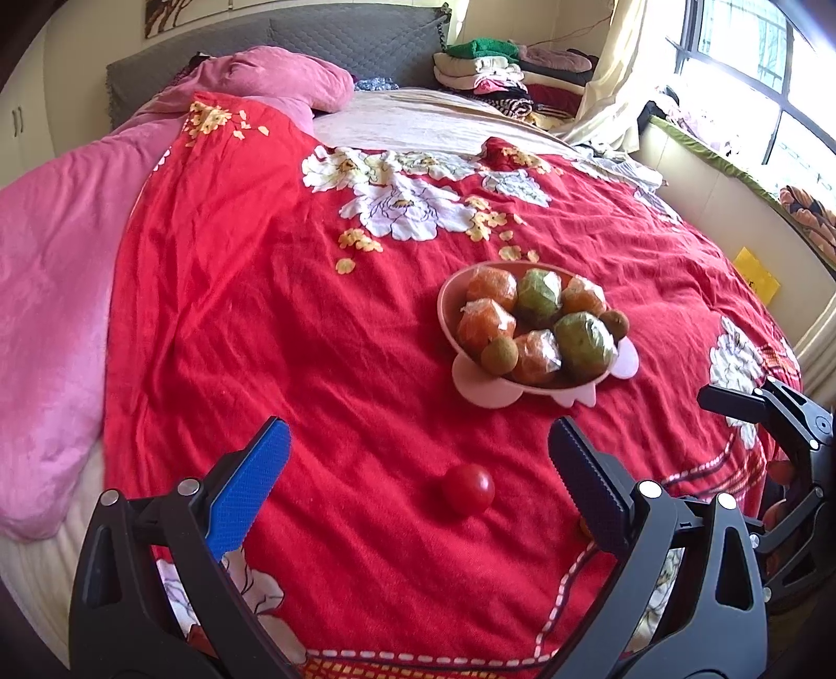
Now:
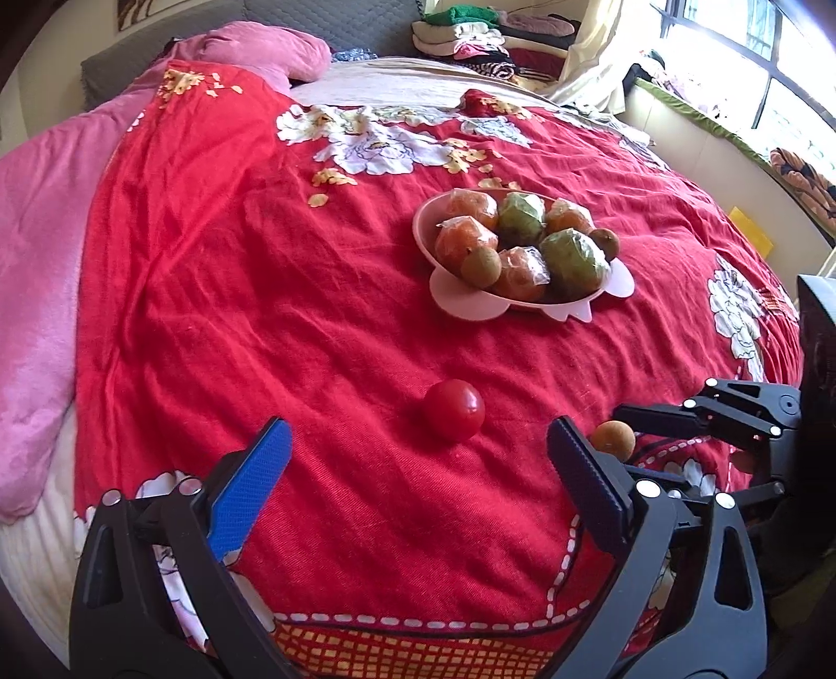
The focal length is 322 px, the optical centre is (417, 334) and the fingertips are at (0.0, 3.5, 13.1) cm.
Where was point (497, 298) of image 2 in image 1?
[512, 386]
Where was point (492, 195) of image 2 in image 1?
[513, 272]
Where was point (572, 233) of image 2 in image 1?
[586, 319]
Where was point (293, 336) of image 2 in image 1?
[325, 412]
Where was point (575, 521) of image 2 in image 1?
[564, 580]
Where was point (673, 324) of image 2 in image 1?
[672, 398]
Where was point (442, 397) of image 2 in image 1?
[459, 477]
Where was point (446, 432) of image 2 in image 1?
[461, 507]
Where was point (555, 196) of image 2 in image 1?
[571, 267]
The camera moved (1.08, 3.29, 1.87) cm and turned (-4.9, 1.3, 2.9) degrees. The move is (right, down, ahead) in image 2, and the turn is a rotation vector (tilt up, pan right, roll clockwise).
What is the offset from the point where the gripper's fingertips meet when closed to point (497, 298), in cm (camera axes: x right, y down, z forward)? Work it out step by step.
Same point in image 1: (512, 386)
Lens distortion: small
Corrected for the turn = (512, 386) rotated by (4.9, -1.3, -2.9) degrees = (505, 353)
Parallax in y = 353 - 298 = 55 px
Pixels from centre = 353 - 334 = 19 px
Depth = (focal length · move down - pixels from centre · move ahead) / parallax = (322 · 3.29 - 19 · 1.87) / 55 = (1059.38 - 35.53) / 55 = 1023.85 / 55 = 18.6 cm
Right of the camera = (x - centre x) · depth / focal length = (497 - 417) · 18.6 / 322 = 4.6 cm
Down from the camera = (y - centre y) · depth / focal length = (298 - 334) · 18.6 / 322 = -2.1 cm
From the fingertips = (right, down, depth) - fingertips = (4.6, -2.1, 18.6) - (0.0, 3.5, 13.1) = (4.6, -5.6, 5.5) cm
Between the fingers? no
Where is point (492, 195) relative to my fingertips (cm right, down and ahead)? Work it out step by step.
Same point in image 1: (513, 272)
Lens distortion: too large to triangulate
Depth ≈ 25.5 cm
Right of the camera ≈ 6.5 cm
Down from the camera ≈ -12.0 cm
From the fingertips = (right, down, depth) - fingertips = (6.5, -12.0, 25.5) - (0.0, 3.5, 13.1) = (6.5, -15.5, 12.4) cm
Between the fingers? no
